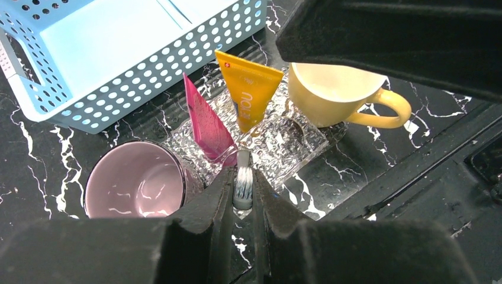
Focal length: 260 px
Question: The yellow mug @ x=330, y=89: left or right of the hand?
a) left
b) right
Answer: b)

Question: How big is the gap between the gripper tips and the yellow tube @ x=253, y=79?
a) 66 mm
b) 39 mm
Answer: a)

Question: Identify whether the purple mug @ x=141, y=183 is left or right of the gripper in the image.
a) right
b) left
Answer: b)

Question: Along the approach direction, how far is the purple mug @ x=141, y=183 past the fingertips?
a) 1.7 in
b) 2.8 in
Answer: b)

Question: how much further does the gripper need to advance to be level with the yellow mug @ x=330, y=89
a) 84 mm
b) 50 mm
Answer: a)

